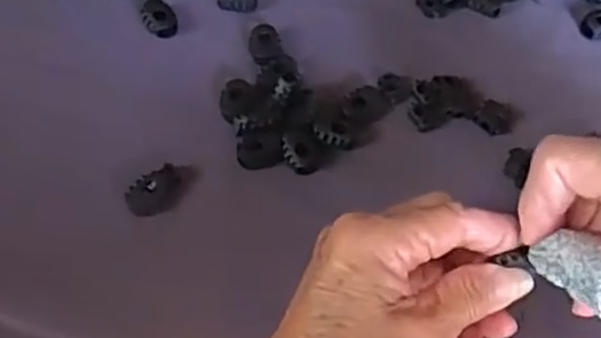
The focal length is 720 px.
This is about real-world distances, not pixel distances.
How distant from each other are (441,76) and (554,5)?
83mm

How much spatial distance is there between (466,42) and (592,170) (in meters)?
0.160

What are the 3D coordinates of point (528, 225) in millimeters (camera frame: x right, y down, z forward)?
(87, 22, 279)

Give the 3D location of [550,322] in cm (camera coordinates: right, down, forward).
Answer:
(10.5, 6.5, 30.5)

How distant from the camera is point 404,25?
1.323 ft

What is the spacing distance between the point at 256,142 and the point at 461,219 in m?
0.115

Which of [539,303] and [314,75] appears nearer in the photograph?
[539,303]

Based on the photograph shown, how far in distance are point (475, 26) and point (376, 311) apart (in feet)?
0.669

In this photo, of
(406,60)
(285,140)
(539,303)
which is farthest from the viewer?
(406,60)

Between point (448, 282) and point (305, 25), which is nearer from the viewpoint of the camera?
point (448, 282)

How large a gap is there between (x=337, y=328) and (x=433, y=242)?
5.1 cm

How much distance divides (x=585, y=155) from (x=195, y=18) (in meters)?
0.228

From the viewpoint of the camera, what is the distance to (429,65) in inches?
15.38

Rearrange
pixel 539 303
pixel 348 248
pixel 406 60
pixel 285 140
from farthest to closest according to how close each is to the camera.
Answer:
pixel 406 60, pixel 285 140, pixel 539 303, pixel 348 248

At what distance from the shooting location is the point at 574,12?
406 mm

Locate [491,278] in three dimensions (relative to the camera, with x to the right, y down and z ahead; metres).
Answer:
(0.076, 0.044, 0.288)

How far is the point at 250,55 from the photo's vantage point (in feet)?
1.275

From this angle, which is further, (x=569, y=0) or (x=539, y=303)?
(x=569, y=0)

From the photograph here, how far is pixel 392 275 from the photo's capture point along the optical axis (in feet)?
0.881

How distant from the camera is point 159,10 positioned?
1.296 ft

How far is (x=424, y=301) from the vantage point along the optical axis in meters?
0.273

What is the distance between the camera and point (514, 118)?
0.369m

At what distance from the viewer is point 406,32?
40.0cm
